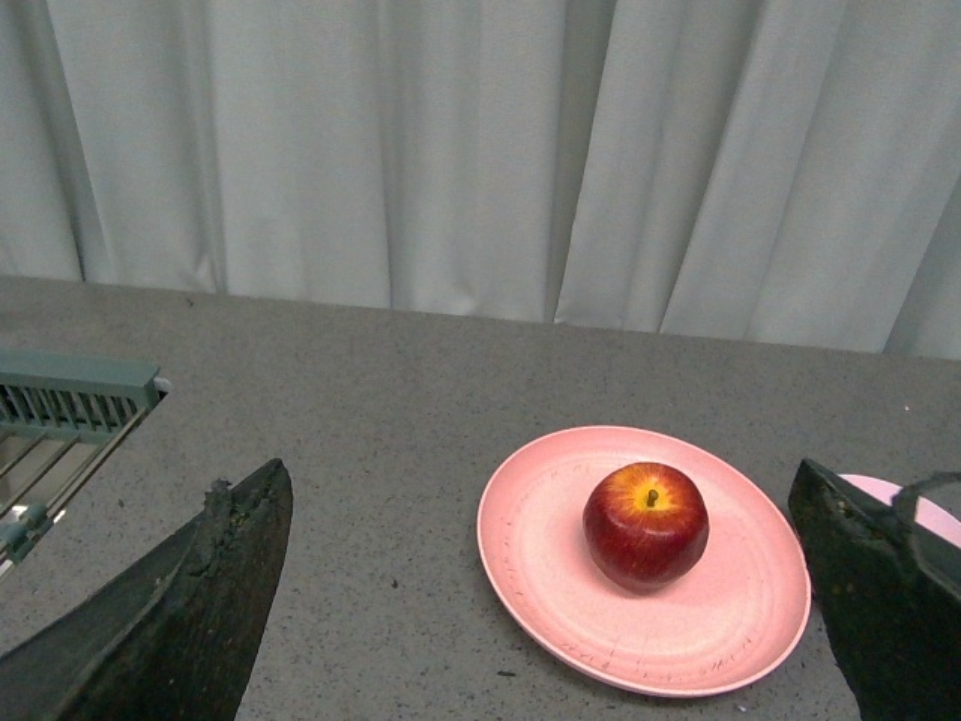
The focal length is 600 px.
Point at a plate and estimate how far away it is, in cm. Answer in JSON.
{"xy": [718, 630], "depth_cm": 38.9}
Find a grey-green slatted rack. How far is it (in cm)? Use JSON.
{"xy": [68, 406], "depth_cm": 62.6}
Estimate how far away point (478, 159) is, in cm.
63.1
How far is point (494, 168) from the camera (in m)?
0.632
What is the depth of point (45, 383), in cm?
61.0
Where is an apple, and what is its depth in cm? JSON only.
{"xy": [646, 514], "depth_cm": 37.9}
